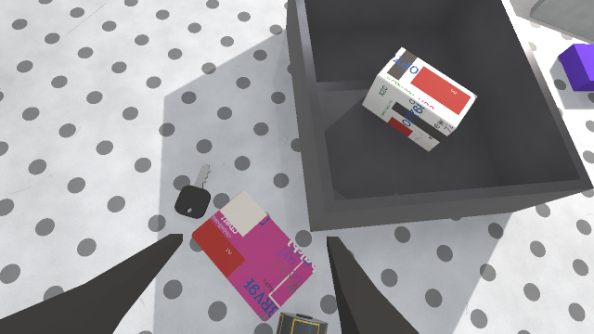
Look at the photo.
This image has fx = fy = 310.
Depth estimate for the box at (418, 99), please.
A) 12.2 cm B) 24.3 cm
B)
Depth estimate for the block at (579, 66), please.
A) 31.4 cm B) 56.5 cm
A)
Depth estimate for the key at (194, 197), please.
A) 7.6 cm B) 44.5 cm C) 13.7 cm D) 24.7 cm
D)
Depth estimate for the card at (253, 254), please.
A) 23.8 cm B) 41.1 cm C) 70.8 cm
A)
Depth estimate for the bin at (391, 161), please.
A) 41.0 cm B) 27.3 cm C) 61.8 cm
B)
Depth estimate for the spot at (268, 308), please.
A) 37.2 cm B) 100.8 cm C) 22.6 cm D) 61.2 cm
C)
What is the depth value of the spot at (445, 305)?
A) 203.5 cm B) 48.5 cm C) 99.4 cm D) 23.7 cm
D)
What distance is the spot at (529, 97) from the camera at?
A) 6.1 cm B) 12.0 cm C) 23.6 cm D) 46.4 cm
C)
